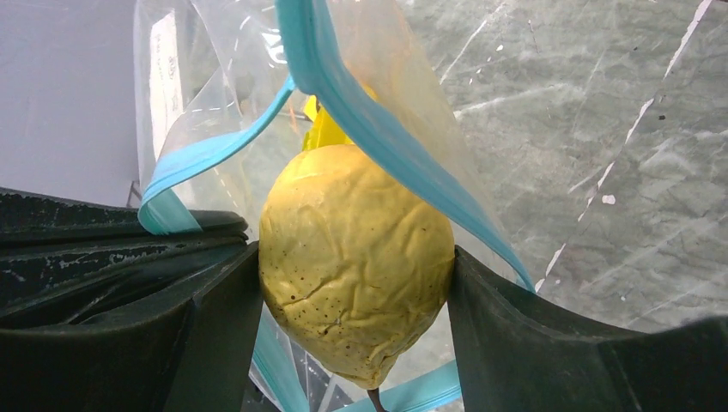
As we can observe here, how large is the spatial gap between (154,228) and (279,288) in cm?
4.4

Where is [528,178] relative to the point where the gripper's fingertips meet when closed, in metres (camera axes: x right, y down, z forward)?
(0.114, -0.037, 0.106)

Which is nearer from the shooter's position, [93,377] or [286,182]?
[93,377]

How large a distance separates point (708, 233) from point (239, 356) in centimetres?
24.4

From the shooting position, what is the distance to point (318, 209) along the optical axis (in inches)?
4.38

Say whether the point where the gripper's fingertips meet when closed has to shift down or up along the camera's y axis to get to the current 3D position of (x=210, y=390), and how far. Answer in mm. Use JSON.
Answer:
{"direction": "down", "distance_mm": 28}

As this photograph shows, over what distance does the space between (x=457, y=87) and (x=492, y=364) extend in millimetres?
238

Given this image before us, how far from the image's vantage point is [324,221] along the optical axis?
4.34 inches

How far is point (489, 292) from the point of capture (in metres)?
0.094

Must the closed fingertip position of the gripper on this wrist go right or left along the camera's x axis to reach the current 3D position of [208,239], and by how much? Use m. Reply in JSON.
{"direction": "left", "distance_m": 0.050}

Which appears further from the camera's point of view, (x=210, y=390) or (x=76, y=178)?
(x=76, y=178)

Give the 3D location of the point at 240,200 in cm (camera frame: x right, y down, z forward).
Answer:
(-14.8, -0.4, 42.3)

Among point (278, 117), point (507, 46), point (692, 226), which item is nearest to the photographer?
point (692, 226)

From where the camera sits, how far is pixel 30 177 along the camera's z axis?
0.485 meters

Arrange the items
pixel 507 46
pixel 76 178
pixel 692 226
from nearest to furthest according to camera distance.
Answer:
pixel 692 226 < pixel 507 46 < pixel 76 178

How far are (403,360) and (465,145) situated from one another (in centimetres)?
18.3

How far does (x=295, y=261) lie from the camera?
0.375 feet

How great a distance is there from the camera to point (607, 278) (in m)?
0.228

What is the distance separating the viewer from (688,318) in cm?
20.6

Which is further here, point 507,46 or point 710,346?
point 507,46

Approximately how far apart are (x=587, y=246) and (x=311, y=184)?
0.199 meters

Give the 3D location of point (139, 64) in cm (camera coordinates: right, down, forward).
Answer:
(-31.5, -19.0, 50.3)

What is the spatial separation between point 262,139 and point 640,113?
1.119 feet

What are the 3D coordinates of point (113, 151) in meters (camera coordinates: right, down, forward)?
(-0.378, -0.078, 0.543)

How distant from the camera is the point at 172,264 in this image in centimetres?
12.2

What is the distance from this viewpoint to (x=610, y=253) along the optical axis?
0.227m

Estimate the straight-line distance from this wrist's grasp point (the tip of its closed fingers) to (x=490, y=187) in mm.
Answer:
155
